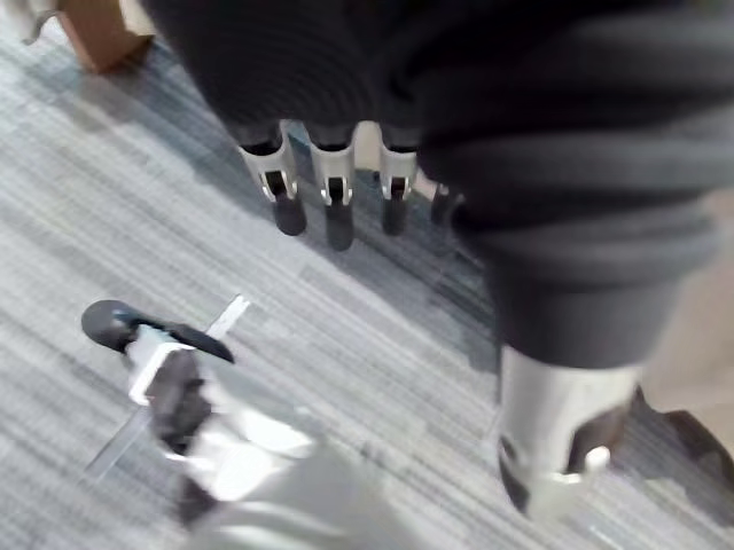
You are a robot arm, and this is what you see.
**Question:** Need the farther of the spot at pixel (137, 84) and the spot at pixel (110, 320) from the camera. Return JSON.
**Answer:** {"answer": "spot at pixel (137, 84)"}

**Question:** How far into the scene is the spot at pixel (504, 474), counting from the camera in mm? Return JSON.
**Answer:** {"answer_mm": 88}

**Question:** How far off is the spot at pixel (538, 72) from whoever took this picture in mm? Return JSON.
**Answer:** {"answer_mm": 44}

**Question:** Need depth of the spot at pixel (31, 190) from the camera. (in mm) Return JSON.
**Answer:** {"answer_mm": 537}

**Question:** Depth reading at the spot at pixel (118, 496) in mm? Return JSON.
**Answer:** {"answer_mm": 469}

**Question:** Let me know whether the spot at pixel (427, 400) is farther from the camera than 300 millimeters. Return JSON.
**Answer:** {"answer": true}

